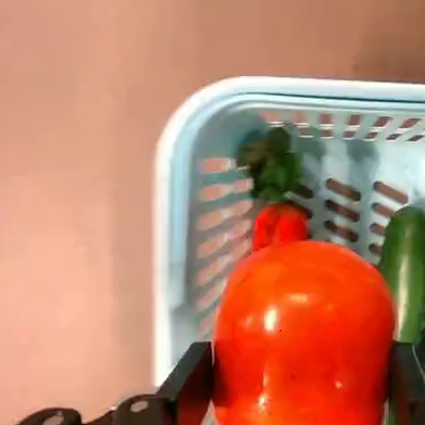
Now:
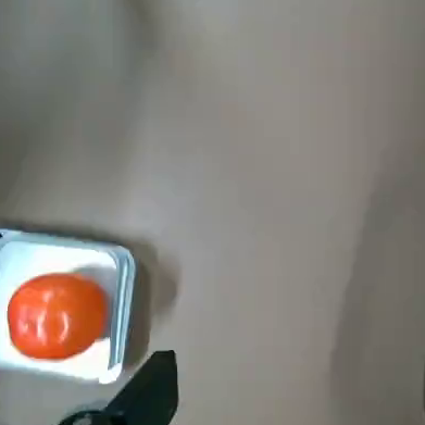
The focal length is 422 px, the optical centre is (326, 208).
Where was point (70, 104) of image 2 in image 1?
out of view
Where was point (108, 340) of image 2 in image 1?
out of view
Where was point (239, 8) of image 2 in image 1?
out of view
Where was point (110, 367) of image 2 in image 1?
out of view
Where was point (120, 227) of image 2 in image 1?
out of view
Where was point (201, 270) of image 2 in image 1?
out of view
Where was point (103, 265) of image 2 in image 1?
out of view
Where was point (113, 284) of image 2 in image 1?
out of view
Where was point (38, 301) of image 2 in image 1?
out of view
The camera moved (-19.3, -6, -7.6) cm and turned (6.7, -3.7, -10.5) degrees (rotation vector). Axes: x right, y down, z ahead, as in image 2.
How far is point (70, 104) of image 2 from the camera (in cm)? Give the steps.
Match in image 1: out of view, so can't triangulate
Estimated depth ≈ 48.5 cm
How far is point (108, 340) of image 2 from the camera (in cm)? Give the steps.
Match in image 1: out of view, so can't triangulate
Estimated depth ≈ 44.4 cm
